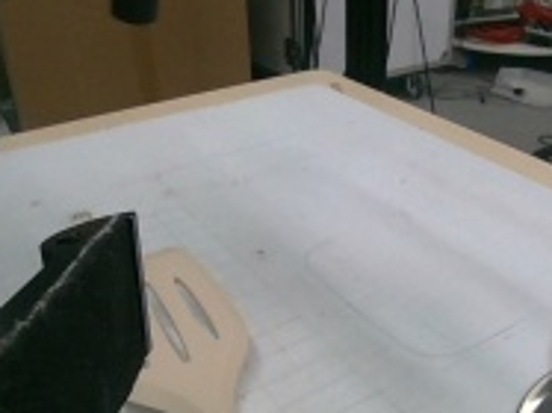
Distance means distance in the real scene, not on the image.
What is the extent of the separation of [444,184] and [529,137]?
1.842m

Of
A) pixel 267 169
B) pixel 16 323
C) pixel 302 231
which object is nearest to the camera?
pixel 16 323

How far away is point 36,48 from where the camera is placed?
1.895 meters

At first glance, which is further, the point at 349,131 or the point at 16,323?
the point at 349,131

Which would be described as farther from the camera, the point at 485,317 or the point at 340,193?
the point at 340,193

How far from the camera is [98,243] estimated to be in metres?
0.083

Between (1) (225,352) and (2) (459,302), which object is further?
(2) (459,302)

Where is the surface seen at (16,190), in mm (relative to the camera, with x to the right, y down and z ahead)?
(-222, -14, 577)

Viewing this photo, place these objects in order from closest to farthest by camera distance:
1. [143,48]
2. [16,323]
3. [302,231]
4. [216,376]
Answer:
1. [16,323]
2. [216,376]
3. [302,231]
4. [143,48]

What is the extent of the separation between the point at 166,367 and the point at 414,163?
329mm

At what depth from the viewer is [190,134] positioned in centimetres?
66.7

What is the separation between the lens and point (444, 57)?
2.666m

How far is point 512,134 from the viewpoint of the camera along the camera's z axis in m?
2.227

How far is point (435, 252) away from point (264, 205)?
148 millimetres

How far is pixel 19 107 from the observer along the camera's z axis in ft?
6.392

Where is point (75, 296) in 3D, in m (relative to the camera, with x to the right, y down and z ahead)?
(-0.023, 0.010, 0.076)

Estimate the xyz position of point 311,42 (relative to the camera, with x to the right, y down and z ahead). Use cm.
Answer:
(9.3, -40.8, 161.1)

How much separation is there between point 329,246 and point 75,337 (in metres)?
0.394

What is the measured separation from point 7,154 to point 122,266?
23.90 inches

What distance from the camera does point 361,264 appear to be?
0.440 meters

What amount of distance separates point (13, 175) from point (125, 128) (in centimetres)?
12.8

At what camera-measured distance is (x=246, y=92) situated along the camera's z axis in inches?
32.49

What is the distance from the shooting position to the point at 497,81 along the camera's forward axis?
104.39 inches
